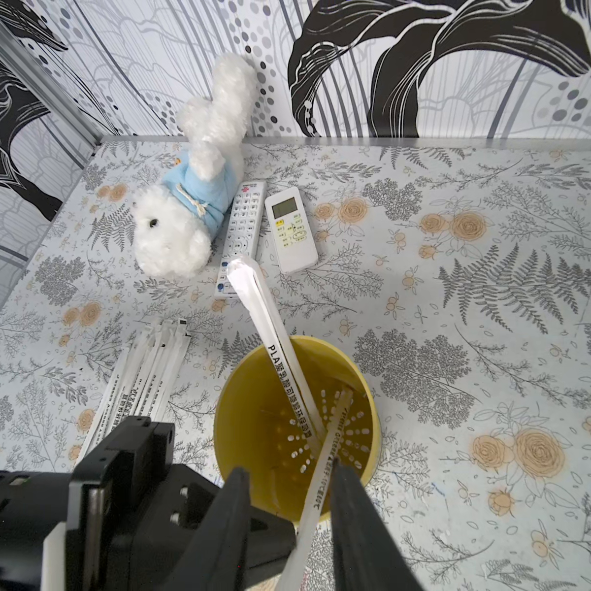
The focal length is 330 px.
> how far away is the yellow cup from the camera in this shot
About 26.6 cm.
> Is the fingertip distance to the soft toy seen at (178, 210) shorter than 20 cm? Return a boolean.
False
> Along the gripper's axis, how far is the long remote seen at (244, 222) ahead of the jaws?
About 41.5 cm.
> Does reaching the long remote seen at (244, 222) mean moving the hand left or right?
Left.
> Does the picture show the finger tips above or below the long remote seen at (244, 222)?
Below.
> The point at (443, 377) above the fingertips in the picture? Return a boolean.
True.
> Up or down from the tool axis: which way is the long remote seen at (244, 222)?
Down.
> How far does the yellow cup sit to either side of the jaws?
Left 3.9 cm.
